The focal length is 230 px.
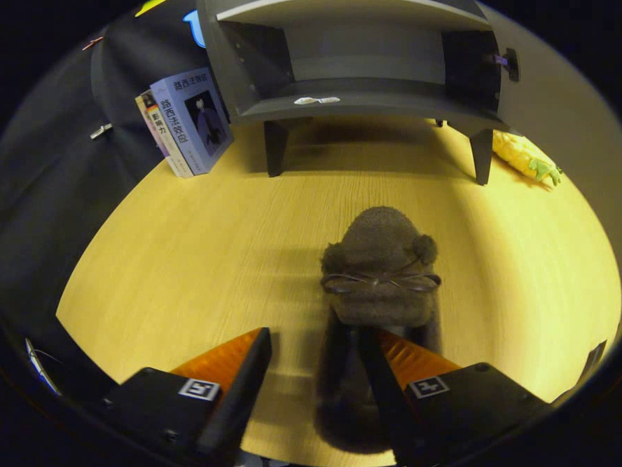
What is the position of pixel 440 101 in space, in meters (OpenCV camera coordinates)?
(0.178, -0.213, 0.231)

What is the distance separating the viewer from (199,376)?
0.257ft

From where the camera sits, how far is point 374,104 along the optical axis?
22.3 centimetres

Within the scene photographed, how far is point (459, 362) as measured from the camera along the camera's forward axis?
13.4 centimetres

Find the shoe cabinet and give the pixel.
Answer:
[354,59]

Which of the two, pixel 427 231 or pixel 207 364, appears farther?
pixel 427 231

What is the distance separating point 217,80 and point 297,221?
22.5 cm

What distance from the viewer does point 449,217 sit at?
238mm

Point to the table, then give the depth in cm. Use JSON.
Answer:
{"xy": [179, 255], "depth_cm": 26.7}

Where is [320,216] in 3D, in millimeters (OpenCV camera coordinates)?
(11, -23, 272)

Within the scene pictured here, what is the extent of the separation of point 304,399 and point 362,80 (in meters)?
0.567

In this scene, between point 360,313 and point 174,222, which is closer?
point 360,313

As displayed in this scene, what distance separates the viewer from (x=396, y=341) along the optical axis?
0.117 metres

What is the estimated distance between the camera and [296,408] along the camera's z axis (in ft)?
0.437

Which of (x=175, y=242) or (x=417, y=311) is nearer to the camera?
(x=417, y=311)

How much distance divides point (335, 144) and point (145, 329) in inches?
17.24

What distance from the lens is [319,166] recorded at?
1.127ft

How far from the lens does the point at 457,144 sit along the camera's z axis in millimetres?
345

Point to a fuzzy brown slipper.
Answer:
[380,275]

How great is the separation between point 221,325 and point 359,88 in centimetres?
42.5
